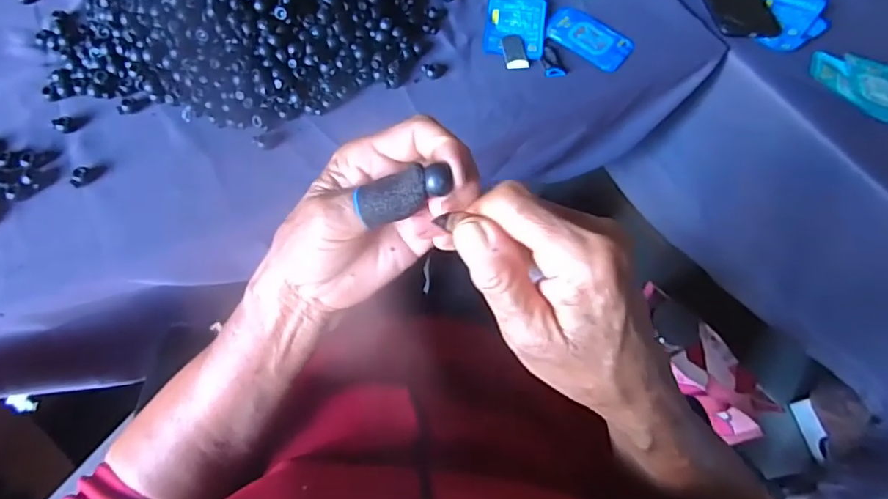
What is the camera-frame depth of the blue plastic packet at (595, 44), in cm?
61.9
